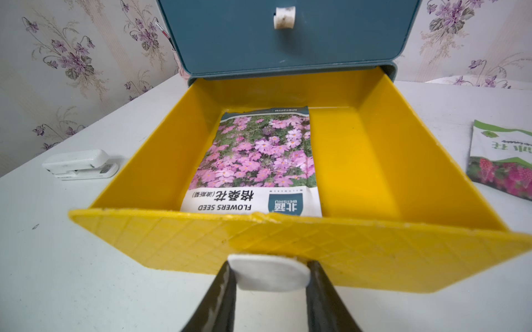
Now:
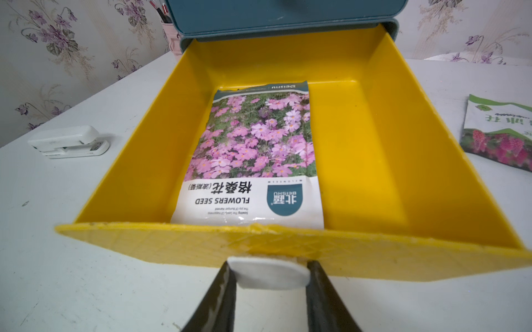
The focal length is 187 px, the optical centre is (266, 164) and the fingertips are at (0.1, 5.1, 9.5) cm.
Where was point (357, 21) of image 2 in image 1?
[356, 64]
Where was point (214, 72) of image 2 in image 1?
[221, 99]
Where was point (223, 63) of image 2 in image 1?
[229, 93]
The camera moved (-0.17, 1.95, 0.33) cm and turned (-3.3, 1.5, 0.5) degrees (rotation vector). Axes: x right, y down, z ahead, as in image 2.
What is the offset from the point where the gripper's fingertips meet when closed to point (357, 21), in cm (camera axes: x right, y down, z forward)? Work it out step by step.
Same point in image 1: (356, 64)
Lens distortion: small
With the camera's turn undone = (356, 64) rotated by (3.3, -1.5, -0.5) degrees = (352, 50)
Shift in y = 50 − 21 = 29 px
Pixels from centre = 50 − 164 = -114 px
Depth = (focal length × move down − pixels from centre × move ahead) / shift = (187 × 1.95 − (-114) × 0.33) / 29 = (364.65 − (-37.62)) / 29 = 402.27 / 29 = 13.9 cm
Right of the camera ≈ 6.8 cm
Down from the camera ≈ -10.0 cm
Offset = (right, down, depth) − fingertips = (6.8, -10.0, 13.9) − (0.1, 5.1, 9.5) = (6.7, -15.1, 4.4) cm
Between the fingers? no
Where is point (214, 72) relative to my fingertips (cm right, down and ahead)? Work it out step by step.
Same point in image 1: (221, 99)
Lens distortion: small, but non-square pixels can throw off triangulation
Estimated depth ≈ 21.5 cm
Right of the camera ≈ -6.1 cm
Down from the camera ≈ -9.9 cm
Offset = (right, down, depth) − fingertips = (-6.1, -9.9, 21.5) − (0.1, 5.1, 9.5) = (-6.2, -15.0, 12.0) cm
Between the fingers? no
